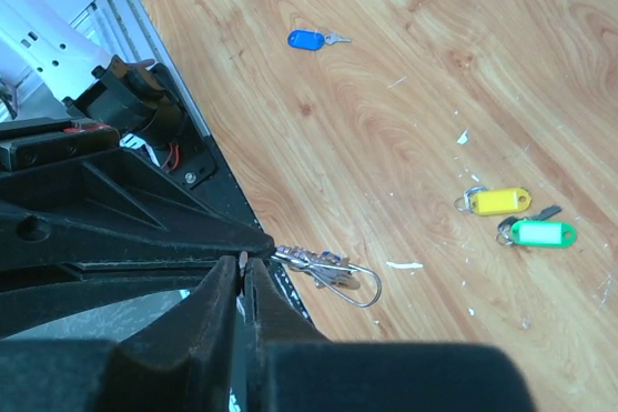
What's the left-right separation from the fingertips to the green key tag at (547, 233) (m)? It's 0.256 meters to the right.
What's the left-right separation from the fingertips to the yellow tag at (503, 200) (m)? It's 0.230 meters to the right.
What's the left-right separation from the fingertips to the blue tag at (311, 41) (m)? It's 0.068 meters to the right.
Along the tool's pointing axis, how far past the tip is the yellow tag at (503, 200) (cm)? The yellow tag at (503, 200) is 18.1 centimeters ahead.
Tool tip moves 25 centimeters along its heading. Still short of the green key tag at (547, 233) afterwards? no
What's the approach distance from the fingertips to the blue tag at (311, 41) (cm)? About 40.7 centimeters, forward only.
